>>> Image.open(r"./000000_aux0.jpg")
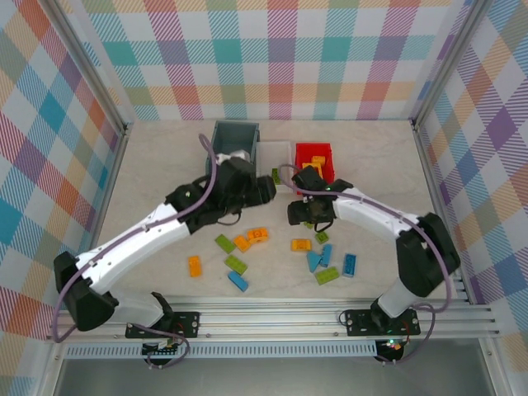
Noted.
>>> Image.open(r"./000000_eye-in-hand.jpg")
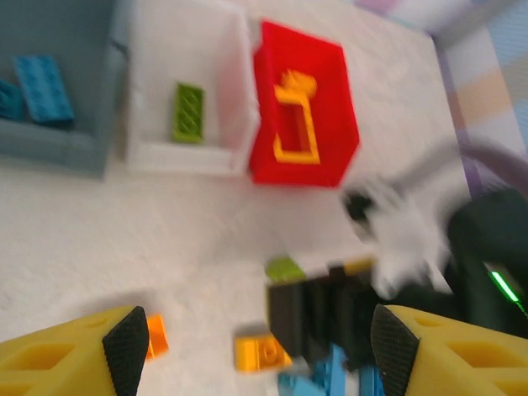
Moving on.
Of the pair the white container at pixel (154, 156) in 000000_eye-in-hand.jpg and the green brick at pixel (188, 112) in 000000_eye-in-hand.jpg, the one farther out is the green brick.
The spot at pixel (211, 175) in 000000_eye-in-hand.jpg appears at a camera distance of 37.6 cm.
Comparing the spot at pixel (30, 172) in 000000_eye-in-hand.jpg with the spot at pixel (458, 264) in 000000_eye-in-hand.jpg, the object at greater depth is the spot at pixel (30, 172) in 000000_eye-in-hand.jpg.
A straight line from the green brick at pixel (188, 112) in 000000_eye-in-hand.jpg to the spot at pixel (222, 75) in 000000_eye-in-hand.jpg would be 6.7 cm long.
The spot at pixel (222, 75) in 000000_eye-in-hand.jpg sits 39.0 cm from the camera.
